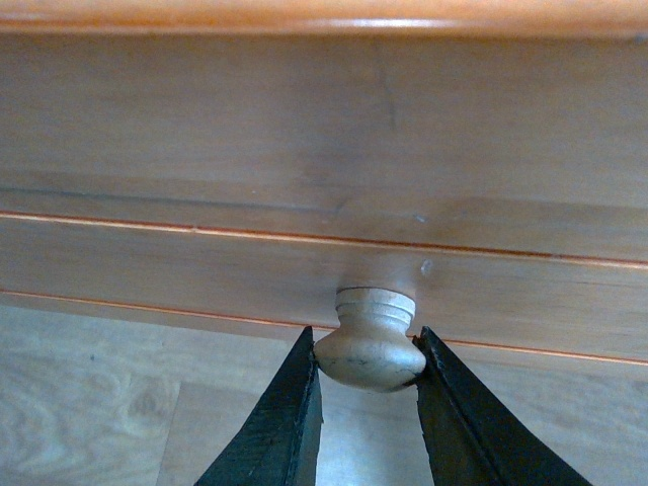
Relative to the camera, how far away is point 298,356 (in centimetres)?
8.4

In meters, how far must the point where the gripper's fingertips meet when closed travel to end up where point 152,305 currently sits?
0.065

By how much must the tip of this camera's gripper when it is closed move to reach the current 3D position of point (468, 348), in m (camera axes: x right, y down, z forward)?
(0.036, 0.008, 0.022)

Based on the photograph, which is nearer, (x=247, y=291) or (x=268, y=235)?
(x=268, y=235)

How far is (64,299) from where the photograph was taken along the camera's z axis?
0.129 m

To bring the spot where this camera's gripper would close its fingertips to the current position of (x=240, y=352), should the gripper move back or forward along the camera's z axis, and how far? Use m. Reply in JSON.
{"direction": "forward", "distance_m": 0.325}

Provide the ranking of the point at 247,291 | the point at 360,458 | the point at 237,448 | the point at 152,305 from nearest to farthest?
the point at 237,448 < the point at 247,291 < the point at 152,305 < the point at 360,458

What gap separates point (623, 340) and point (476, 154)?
3.21 inches

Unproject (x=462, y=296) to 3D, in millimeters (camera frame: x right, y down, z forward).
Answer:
(28, 10, 82)

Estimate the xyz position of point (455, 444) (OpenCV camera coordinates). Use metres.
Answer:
(0.022, 0.033, 0.067)

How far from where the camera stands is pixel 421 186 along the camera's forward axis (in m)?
0.053

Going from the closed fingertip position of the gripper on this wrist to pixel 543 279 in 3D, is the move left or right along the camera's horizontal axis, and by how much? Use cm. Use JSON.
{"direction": "right", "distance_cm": 3.0}

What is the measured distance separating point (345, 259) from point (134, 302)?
8.0 centimetres

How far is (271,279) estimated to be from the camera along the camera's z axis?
8.8cm

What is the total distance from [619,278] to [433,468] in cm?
4.8

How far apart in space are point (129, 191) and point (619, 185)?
6.7 centimetres

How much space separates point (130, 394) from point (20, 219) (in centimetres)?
40.7

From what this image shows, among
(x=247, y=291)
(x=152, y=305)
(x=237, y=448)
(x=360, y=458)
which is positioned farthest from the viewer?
(x=360, y=458)

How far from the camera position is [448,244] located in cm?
6.4

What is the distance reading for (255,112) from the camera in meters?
0.044

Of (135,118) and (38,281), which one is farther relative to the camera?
(38,281)

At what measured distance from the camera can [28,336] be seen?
18.11 inches

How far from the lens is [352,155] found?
0.160 feet

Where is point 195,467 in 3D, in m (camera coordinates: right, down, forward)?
(-0.124, 0.211, 0.385)

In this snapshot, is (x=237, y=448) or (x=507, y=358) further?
(x=507, y=358)

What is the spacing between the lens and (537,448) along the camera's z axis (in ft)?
0.207
